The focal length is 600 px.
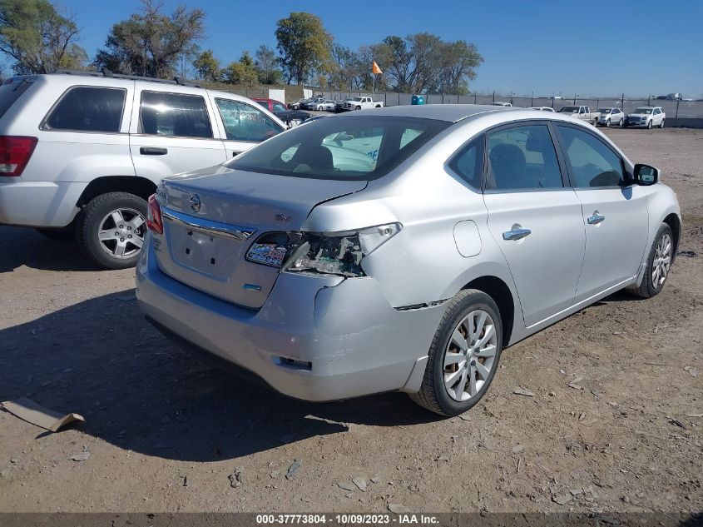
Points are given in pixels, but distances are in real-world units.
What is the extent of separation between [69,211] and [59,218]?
0.11 meters

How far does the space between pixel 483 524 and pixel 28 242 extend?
654cm

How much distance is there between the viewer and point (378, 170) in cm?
316

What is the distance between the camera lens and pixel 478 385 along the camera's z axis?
3459mm

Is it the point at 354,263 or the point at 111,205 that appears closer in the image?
the point at 354,263

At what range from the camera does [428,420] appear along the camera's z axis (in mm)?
3389

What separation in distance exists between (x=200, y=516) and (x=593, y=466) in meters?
1.91

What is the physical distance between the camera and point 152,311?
3.39 meters

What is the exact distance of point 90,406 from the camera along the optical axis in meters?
3.45

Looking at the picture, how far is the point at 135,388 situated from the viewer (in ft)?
12.0

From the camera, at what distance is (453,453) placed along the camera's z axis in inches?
121

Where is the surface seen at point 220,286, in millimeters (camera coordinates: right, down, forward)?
(-653, 116, 2979)

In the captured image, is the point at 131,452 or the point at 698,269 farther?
the point at 698,269

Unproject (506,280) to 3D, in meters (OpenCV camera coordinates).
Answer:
(0.89, 0.10, 3.42)

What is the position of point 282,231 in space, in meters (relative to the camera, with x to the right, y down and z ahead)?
(-0.32, -0.15, 2.74)

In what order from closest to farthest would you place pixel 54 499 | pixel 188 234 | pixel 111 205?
pixel 54 499 → pixel 188 234 → pixel 111 205

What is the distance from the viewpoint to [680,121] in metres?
48.8

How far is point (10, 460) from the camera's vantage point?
9.67 ft

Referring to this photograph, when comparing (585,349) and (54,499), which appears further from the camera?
(585,349)

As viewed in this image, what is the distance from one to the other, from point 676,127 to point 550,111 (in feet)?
167

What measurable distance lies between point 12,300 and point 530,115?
452 cm

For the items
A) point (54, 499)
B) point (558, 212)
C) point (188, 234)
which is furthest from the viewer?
point (558, 212)

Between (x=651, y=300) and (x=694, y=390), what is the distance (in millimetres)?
1853
